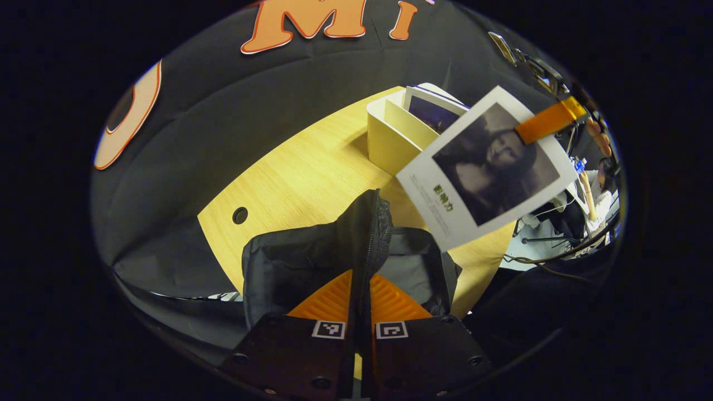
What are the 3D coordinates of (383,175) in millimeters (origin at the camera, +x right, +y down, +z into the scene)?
(77, -90, 487)

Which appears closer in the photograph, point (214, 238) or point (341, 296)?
point (341, 296)

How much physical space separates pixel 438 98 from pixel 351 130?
13.26 inches

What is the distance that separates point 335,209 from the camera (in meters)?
0.44

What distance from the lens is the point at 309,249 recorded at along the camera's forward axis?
346 millimetres

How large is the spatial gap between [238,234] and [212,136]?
1.018ft

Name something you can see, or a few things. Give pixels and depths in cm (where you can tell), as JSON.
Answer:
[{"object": "black schoolbag", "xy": [301, 256], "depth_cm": 33.7}, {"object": "wooden table", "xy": [301, 167], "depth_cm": 50.7}, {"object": "bookshelf", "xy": [390, 133], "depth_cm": 35.5}, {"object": "book", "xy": [484, 167]}, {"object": "person", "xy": [599, 184]}]

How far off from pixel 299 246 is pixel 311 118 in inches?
19.64

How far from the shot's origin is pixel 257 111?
365 mm

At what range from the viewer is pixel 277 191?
470 millimetres

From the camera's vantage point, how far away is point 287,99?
1.325ft

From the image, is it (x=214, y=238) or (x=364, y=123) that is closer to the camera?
(x=214, y=238)

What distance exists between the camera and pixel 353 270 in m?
0.13

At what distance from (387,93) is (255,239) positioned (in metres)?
0.84

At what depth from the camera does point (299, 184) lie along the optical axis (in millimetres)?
478

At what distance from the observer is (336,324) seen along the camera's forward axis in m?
0.07

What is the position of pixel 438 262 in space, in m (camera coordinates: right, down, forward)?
(0.176, 0.141, 0.331)

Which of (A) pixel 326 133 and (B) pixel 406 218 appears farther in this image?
(A) pixel 326 133
